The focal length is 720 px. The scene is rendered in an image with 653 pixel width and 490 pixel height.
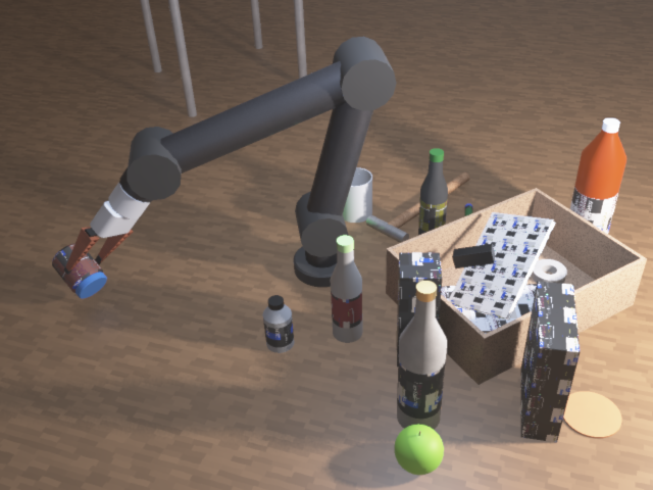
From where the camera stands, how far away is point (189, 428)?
126.6 centimetres

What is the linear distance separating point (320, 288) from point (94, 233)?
48.1cm

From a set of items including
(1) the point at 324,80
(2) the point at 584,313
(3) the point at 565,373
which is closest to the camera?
(3) the point at 565,373

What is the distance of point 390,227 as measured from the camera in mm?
1670

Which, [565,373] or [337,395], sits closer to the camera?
[565,373]

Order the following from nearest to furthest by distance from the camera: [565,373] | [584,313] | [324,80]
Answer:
[565,373]
[324,80]
[584,313]

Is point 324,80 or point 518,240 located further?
point 518,240

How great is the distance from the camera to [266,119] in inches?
51.76

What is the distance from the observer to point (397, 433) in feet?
4.08

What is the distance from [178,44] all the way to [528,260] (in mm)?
1216

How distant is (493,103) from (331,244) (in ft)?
3.14

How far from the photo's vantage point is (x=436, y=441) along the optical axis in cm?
114.8

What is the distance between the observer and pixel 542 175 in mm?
1868

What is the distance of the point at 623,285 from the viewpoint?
140.8 cm

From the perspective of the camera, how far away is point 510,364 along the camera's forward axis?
1.34 meters

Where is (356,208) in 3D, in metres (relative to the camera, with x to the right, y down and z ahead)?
(0.071, -0.086, 1.709)

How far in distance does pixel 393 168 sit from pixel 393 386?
2.475 feet

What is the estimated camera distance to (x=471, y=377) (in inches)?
52.43

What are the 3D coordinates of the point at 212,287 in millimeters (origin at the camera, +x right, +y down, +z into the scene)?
(-248, 92, 1565)

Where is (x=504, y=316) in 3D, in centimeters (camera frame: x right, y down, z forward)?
(33.4, 13.5, 135.7)

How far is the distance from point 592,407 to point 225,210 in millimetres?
963

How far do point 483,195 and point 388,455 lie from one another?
817mm

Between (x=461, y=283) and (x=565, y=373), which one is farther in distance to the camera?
(x=461, y=283)
